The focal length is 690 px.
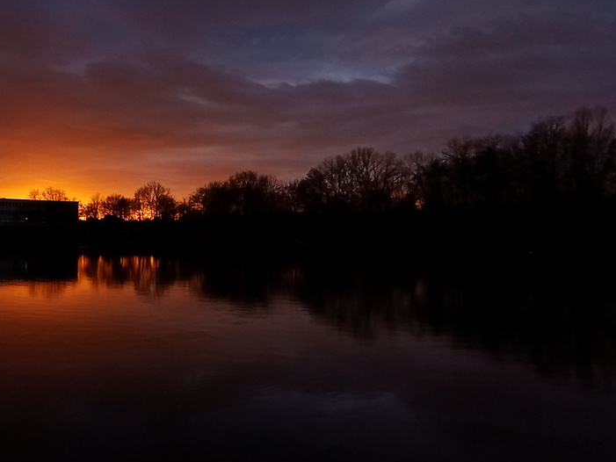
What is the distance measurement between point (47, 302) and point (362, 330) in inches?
547

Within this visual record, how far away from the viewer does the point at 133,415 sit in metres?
11.4

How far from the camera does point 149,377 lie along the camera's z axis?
556 inches

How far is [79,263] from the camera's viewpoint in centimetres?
6133

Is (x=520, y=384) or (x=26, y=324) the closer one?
(x=520, y=384)

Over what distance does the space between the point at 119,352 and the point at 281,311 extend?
9979mm

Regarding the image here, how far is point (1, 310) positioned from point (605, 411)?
66.3 feet

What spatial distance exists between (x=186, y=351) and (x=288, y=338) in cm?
352

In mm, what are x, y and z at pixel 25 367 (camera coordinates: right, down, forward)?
(-6261, 3058, 14586)

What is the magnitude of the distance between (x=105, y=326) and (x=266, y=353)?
661cm

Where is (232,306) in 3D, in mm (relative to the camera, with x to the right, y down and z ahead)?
(-3021, 3016, 27190)

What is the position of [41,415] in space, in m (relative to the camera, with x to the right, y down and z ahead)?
(-4.47, 3.13, 11.08)

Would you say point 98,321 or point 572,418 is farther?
point 98,321

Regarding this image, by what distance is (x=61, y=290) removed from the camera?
33447mm

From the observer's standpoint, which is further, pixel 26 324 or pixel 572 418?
pixel 26 324

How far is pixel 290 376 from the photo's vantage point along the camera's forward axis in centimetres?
1472

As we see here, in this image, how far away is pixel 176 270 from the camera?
173 ft

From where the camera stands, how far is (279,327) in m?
21.7

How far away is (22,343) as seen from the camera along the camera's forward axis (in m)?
17.4

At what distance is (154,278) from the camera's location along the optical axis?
42.9 m

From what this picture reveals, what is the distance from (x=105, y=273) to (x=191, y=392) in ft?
122

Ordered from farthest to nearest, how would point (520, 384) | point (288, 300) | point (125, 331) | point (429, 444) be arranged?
point (288, 300) > point (125, 331) > point (520, 384) > point (429, 444)

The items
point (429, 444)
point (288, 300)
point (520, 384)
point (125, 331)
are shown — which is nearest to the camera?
point (429, 444)
